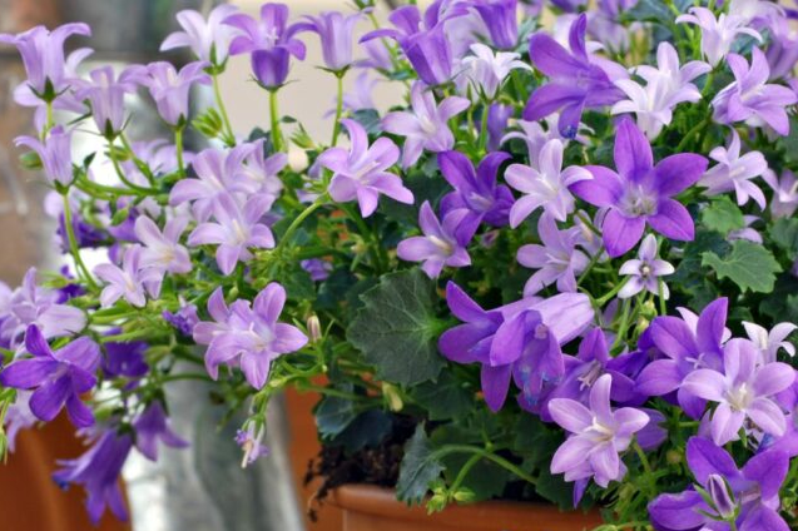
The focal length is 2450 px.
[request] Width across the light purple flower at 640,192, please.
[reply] around 3 centimetres
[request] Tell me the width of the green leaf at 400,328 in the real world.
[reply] around 3 centimetres
